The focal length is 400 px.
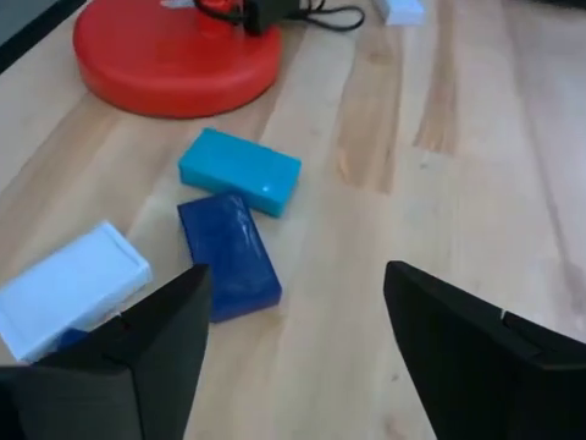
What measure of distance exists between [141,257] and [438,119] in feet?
0.743

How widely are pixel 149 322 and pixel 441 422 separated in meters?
0.062

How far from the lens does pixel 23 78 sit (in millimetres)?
263

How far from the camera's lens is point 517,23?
0.395 m

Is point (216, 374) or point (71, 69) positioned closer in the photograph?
point (216, 374)

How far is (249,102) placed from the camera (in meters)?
0.278

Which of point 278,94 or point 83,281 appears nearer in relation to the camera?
point 83,281

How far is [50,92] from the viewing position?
25.8cm

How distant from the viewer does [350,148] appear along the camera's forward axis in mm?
263

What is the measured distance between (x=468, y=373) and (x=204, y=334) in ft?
0.189

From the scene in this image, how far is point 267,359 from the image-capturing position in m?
0.177

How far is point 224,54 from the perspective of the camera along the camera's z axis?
263 mm

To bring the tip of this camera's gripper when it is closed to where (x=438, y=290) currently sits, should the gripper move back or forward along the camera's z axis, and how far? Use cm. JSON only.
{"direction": "back", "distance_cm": 2.2}

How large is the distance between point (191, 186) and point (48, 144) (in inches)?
3.64

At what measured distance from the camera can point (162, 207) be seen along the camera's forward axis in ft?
0.710

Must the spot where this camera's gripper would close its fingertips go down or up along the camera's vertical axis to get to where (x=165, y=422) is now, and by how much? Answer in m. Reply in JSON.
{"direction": "down", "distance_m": 0.019}

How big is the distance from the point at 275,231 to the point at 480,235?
0.388ft

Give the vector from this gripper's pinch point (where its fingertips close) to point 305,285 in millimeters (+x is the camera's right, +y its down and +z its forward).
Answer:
(2, 15, 91)

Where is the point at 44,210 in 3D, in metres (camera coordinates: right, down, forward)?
(-0.132, -0.005, 0.204)

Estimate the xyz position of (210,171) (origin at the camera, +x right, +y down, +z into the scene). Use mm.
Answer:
(-45, -26, 216)

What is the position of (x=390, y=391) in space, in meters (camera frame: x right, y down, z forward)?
(0.042, 0.075, 0.176)

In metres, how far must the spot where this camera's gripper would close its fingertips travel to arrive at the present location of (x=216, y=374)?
0.086

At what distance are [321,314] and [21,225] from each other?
160 mm

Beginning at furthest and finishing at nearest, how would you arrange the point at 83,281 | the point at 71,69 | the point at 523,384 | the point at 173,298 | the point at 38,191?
the point at 71,69
the point at 38,191
the point at 83,281
the point at 173,298
the point at 523,384

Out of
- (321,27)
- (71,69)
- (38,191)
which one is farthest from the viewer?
(321,27)

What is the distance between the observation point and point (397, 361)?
184mm
